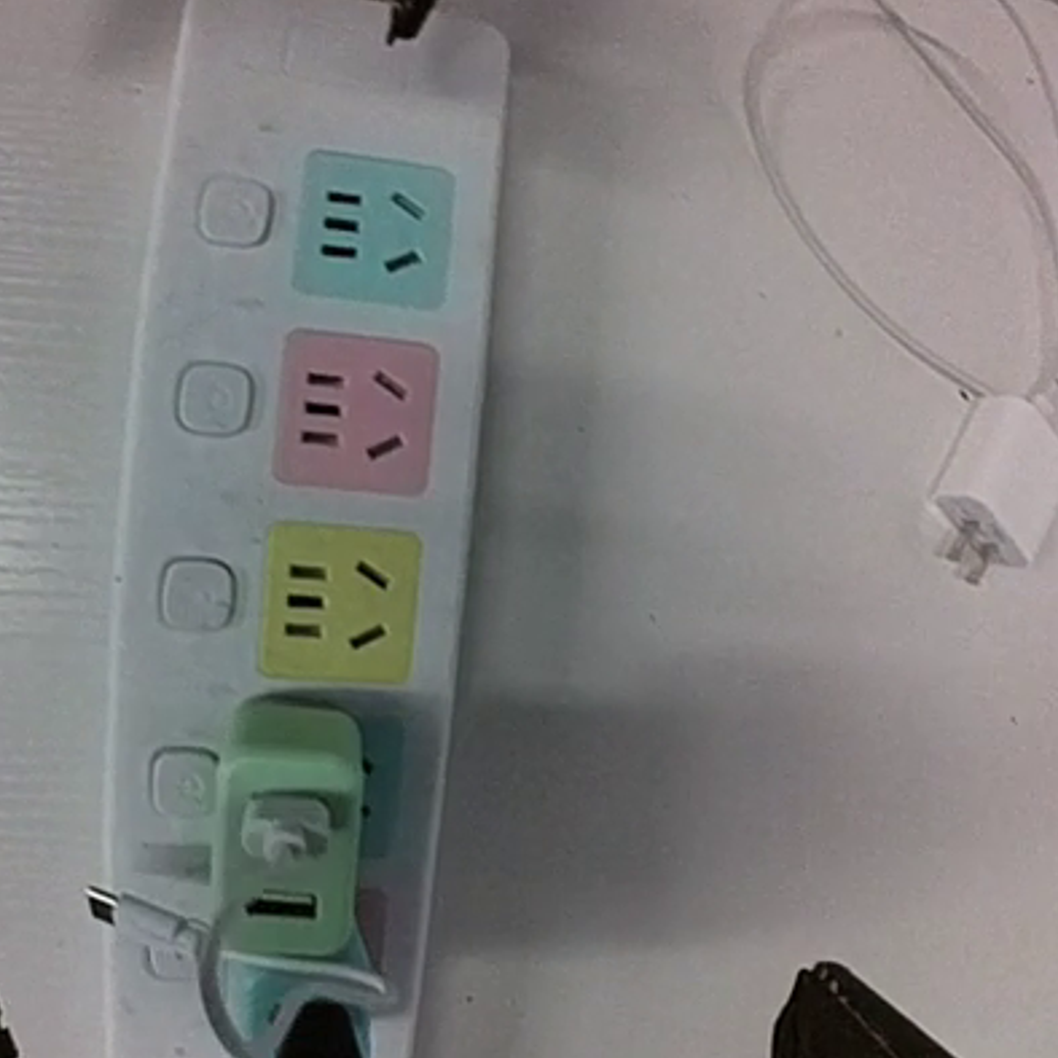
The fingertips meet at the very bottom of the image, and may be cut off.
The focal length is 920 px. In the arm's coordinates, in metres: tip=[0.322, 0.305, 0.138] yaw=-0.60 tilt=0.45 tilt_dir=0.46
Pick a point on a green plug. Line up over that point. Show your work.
Green plug: pixel (291, 769)
Spot straight below the gripper: (307, 858)
Gap right in the picture ≈ -0.002 m
Gap up in the picture ≈ 0.015 m
Picture right, in the arm's axes = (cos(yaw), sin(yaw)) = (cos(-0.60), sin(-0.60)) = (0.825, -0.565)
Picture up, in the arm's axes = (-sin(yaw), cos(yaw)) = (0.565, 0.825)
Move = gap right × picture right + gap up × picture up = -0.002 × (0.825, -0.565) + 0.015 × (0.565, 0.825) = (0.007, 0.014) m
Target = tip + move = (0.322, 0.305) + (0.007, 0.014) = (0.329, 0.319) m
Distance to move = √(0.007² + 0.014²) = 0.016 m
Lined up to begin with (within 0.02 m)? 0.016 < 0.02, so yes
